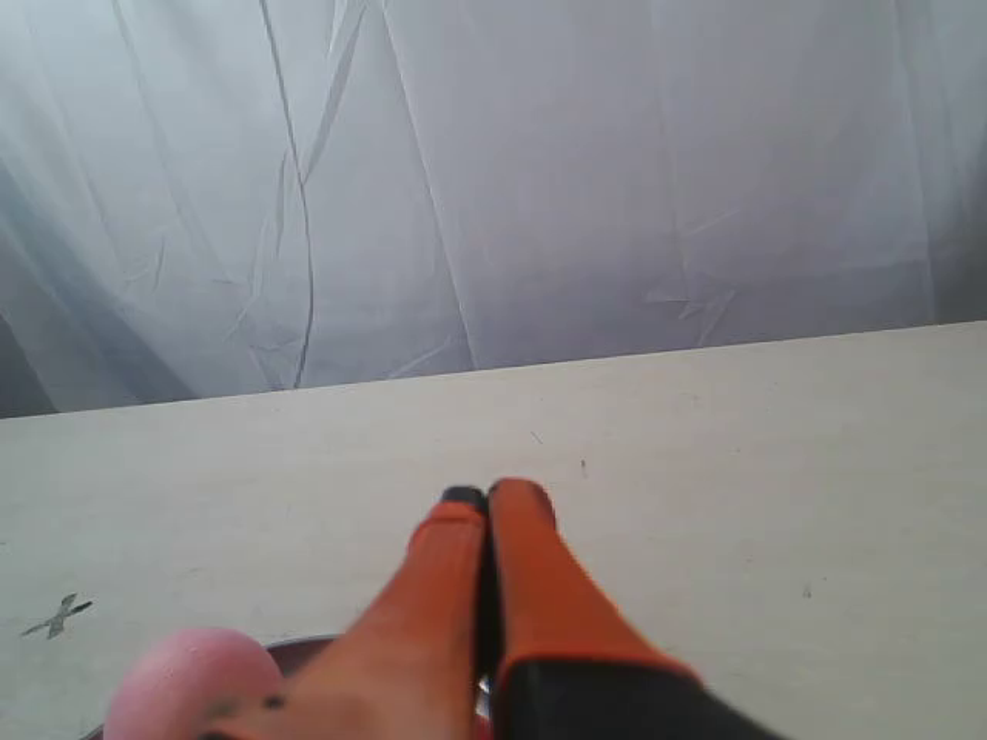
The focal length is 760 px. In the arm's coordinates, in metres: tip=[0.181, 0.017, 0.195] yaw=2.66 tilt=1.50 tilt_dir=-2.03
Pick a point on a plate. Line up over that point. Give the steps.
Plate: pixel (296, 648)
Going straight down, the gripper lands: below the image
Gap right in the image ≈ -0.155 m
Gap up in the image ≈ 0.219 m
Image right, in the arm's axes = (cos(yaw), sin(yaw)) = (cos(2.66), sin(2.66)) = (-0.886, 0.463)
Image up, in the arm's axes = (-sin(yaw), cos(yaw)) = (-0.463, -0.886)
Move = gap right × image right + gap up × image up = -0.155 × (-0.886, 0.463) + 0.219 × (-0.463, -0.886) = (0.036, -0.266) m
New position = tip + move = (0.181, 0.017) + (0.036, -0.266) = (0.217, -0.249) m
Distance to move = √(0.036² + (-0.266)²) = 0.268 m
Lined up before the move (within 0.02 m)? 0.268 ≥ 0.02, so no
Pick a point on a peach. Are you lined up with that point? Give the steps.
Peach: pixel (187, 680)
Going straight down, the gripper lands: below the image
Gap right in the image ≈ -0.160 m
Gap up in the image ≈ 0.136 m
Image right, in the arm's axes = (cos(yaw), sin(yaw)) = (cos(2.66), sin(2.66)) = (-0.886, 0.463)
Image up, in the arm's axes = (-sin(yaw), cos(yaw)) = (-0.463, -0.886)
Move = gap right × image right + gap up × image up = -0.160 × (-0.886, 0.463) + 0.136 × (-0.463, -0.886) = (0.079, -0.195) m
New position = tip + move = (0.181, 0.017) + (0.079, -0.195) = (0.260, -0.178) m
Distance to move = √(0.079² + (-0.195)²) = 0.210 m
Lined up (within 0.02 m)? 0.210 ≥ 0.02, so no
